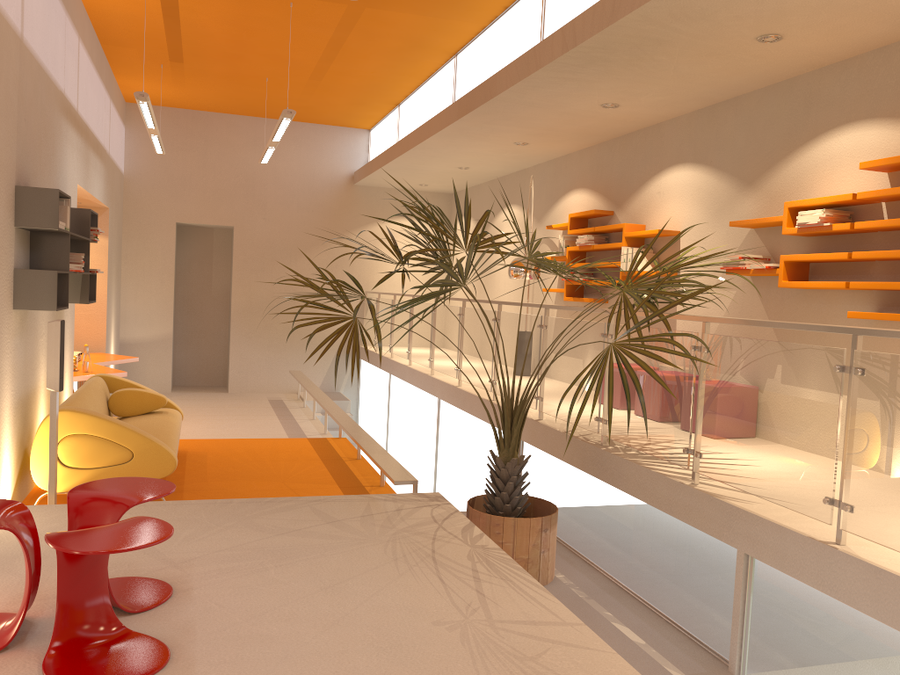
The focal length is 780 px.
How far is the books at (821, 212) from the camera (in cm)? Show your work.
Edges: (798, 212), (850, 212)
Physical size ≈ 33.5 cm
Size in the image = 850 - 798 = 52 px
Distance from the camera = focal length · physical size / size in the image = 780 · 33.5 / 52 = 502.5 cm
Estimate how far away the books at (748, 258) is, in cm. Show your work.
Edges: (732, 257), (771, 259)
Physical size ≈ 28.9 cm
Size in the image = √((771 - 732)² + (259 - 257)²) = 39 px
Distance from the camera = focal length · physical size / size in the image = 780 · 28.9 / 39 = 578.0 cm
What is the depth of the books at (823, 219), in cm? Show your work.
Edges: (800, 219), (851, 219)
Physical size ≈ 32.8 cm
Size in the image = 851 - 800 = 51 px
Distance from the camera = focal length · physical size / size in the image = 780 · 32.8 / 51 = 501.6 cm
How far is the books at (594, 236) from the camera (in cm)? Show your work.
Edges: (578, 235), (607, 237)
Physical size ≈ 29.9 cm
Size in the image = √((607 - 578)² + (237 - 235)²) = 29 px
Distance from the camera = focal length · physical size / size in the image = 780 · 29.9 / 29 = 804.2 cm
